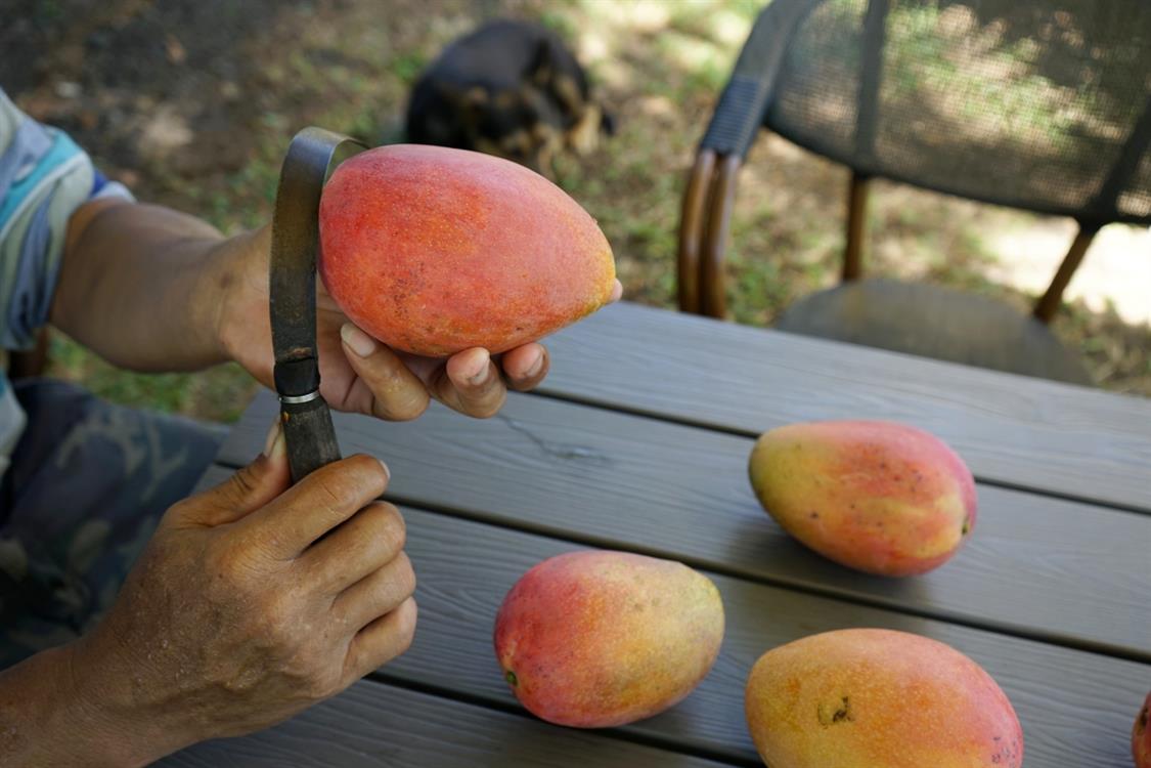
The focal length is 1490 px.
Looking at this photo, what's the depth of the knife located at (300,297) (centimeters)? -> around 67.5cm
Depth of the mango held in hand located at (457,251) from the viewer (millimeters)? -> around 692mm
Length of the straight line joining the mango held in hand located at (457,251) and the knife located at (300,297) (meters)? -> around 0.076m
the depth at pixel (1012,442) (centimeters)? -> around 92.0cm
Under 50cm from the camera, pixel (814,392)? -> no
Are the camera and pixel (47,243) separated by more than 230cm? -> no
